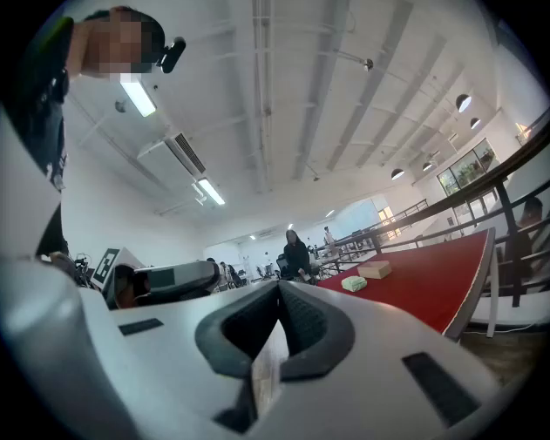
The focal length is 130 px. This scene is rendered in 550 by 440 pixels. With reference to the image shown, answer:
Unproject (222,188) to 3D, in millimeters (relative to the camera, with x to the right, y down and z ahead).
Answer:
(-1602, -956, 3805)

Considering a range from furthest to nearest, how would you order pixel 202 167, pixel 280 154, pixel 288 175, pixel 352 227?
pixel 352 227, pixel 288 175, pixel 280 154, pixel 202 167

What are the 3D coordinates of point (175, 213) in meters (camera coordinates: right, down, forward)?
(-3.061, -0.175, 3.500)

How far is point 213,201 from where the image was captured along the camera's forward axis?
409.4cm

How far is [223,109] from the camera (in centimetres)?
176.6

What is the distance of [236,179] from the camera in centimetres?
368.0

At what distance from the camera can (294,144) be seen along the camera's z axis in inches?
125.17

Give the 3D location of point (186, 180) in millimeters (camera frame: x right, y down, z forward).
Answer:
(-1695, -739, 2173)

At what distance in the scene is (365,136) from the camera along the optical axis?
340.1 centimetres

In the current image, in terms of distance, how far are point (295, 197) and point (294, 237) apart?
106.10 inches

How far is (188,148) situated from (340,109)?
3.36 meters

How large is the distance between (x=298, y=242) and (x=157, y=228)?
3.40 meters

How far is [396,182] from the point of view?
4.96 metres

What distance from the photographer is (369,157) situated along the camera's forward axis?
14.016 feet

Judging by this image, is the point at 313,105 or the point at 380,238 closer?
the point at 313,105

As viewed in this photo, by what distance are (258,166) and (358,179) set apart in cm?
446.9

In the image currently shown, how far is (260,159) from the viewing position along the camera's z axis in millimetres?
3002

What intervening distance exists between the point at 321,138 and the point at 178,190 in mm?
4042

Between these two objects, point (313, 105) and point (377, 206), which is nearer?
point (313, 105)

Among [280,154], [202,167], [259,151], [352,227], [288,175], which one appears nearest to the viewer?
[202,167]

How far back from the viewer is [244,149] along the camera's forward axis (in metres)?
2.77

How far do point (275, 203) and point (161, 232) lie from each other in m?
3.67

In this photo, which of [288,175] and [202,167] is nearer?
[202,167]
